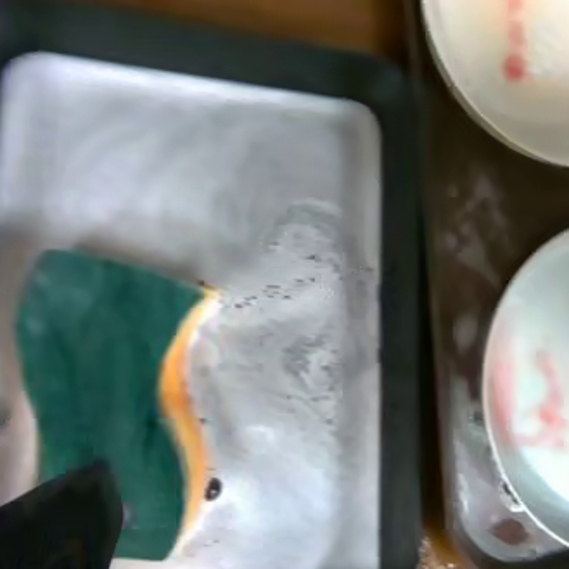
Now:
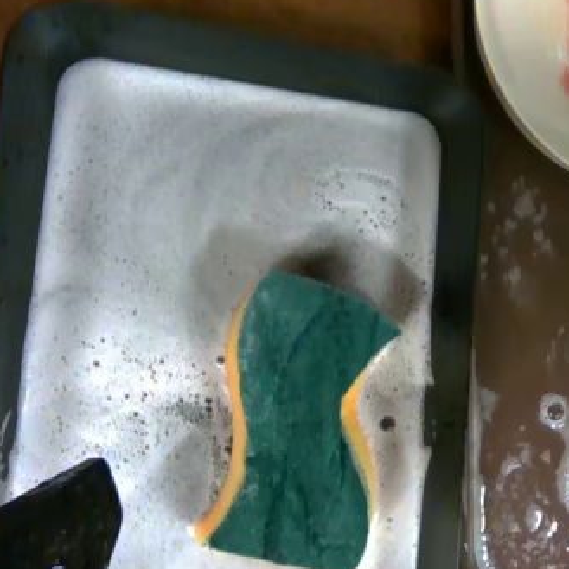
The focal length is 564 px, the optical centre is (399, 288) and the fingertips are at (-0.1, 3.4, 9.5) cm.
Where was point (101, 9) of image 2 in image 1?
[42, 3]
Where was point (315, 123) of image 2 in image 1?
[261, 114]
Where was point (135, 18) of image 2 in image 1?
[76, 11]
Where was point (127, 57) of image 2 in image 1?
[70, 51]
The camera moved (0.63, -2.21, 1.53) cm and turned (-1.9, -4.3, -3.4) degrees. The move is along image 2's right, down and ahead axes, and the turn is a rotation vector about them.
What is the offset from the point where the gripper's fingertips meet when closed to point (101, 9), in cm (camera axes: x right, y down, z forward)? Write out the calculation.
Match in image 1: (42, 3)
Lens distortion: small
With the camera's turn undone = (42, 3) rotated by (1.9, 4.3, 3.4) degrees = (110, -27)
Shift in y = -27 - 9 = -36 px
Pixels from centre = -27 - 288 = -315 px
Depth = (focal length · move down - pixels from centre · move ahead) / shift = (564 · (-2.21) - (-315) · 1.53) / (-36) = (-1246.44 - (-481.95)) / (-36) = -764.49 / (-36) = 21.2 cm
Right of the camera ≈ -11.3 cm
Down from the camera ≈ -10.6 cm
Offset = (right, down, depth) - fingertips = (-11.3, -10.6, 21.2) - (-0.1, 3.4, 9.5) = (-11.2, -14.0, 11.7) cm
If I closed now, would that point be between the fingertips? no
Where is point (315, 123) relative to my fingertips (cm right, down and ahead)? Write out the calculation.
Match in image 1: (261, 114)
Lens distortion: small
With the camera's turn undone = (261, 114) rotated by (1.9, 4.3, 3.4) degrees = (315, 89)
Shift in y = 89 - 123 = -34 px
Pixels from centre = 89 - 288 = -199 px
Depth = (focal length · move down - pixels from centre · move ahead) / shift = (564 · (-2.21) - (-199) · 1.53) / (-34) = (-1246.44 - (-304.47)) / (-34) = -941.97 / (-34) = 27.7 cm
Right of the camera = (x - centre x) · depth / focal length = (315 - 399) · 27.7 / 564 = -4.1 cm
Down from the camera = (y - centre y) · depth / focal length = (123 - 288) · 27.7 / 564 = -8.1 cm
Offset = (right, down, depth) - fingertips = (-4.1, -8.1, 27.7) - (-0.1, 3.4, 9.5) = (-4.0, -11.5, 18.2) cm
If I closed now, would that point be between the fingertips? no
